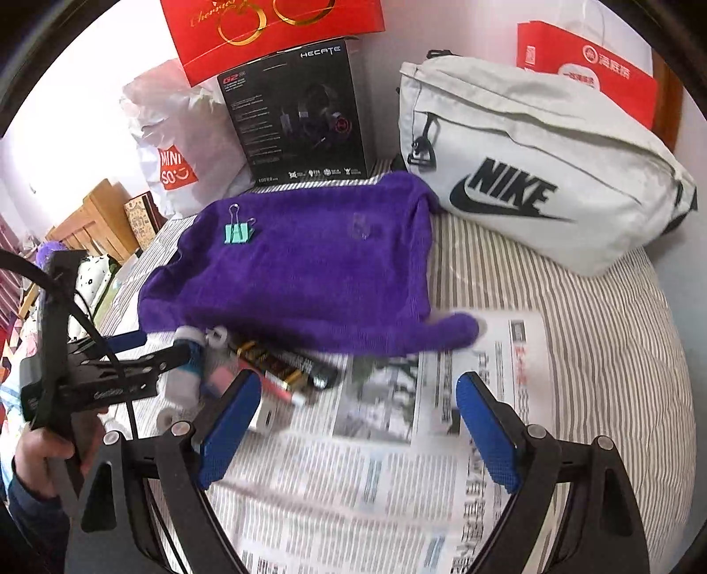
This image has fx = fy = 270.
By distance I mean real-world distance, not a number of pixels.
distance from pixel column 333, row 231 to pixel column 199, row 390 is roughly 23.6 centimetres
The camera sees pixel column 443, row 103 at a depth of 23.2 centimetres.
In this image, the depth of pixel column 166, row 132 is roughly 26.9 centimetres.
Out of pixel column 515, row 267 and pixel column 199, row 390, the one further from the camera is pixel column 515, row 267.
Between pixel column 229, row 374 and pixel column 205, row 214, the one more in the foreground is pixel column 229, row 374.
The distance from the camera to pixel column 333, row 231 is 32.7 centimetres.
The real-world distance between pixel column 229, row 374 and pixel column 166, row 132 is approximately 36.3 centimetres.
